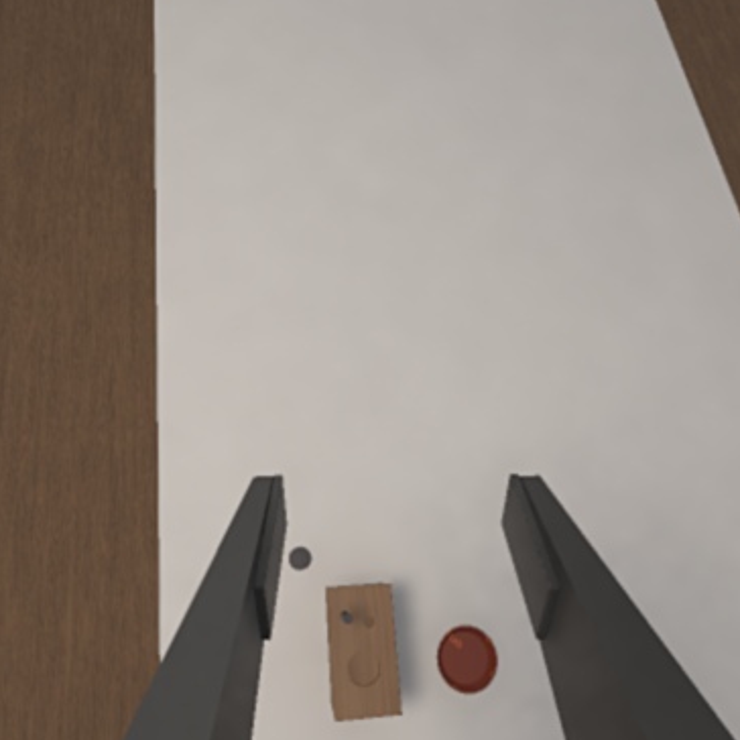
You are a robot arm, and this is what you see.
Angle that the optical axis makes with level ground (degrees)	69
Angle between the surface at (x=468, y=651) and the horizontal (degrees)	0
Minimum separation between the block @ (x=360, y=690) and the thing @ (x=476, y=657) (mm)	38
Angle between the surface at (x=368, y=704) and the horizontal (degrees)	0
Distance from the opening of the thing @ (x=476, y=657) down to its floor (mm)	7
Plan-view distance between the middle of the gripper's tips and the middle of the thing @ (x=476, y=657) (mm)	139
